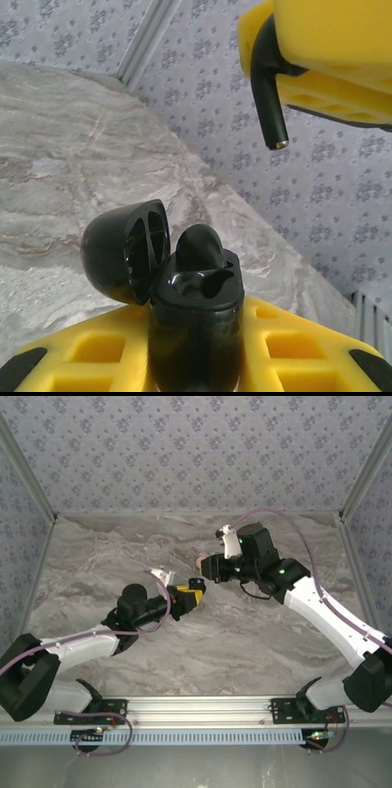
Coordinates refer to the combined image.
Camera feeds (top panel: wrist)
What's the distance from my viewpoint to the black charging case at (x=196, y=322), in inches? -> About 2.4 inches.
Tell me the distance from the viewpoint to the black earbud at (x=270, y=105). Report lengths in inches. -> The depth is 3.2 inches.
Could you check if the surface at (x=62, y=237) is closer to the camera than 30 inches? (yes/no) -> Yes
By how much does the camera's distance to the surface at (x=102, y=199) exceed its distance to the surface at (x=128, y=302), in inches? -> Estimated 13.6 inches.
Let me know whether the surface at (x=310, y=292) is farther from the camera than 50 inches. (yes/no) -> No
distance camera the surface at (x=221, y=114)
Report lengths in inches. -> 28.7 inches.
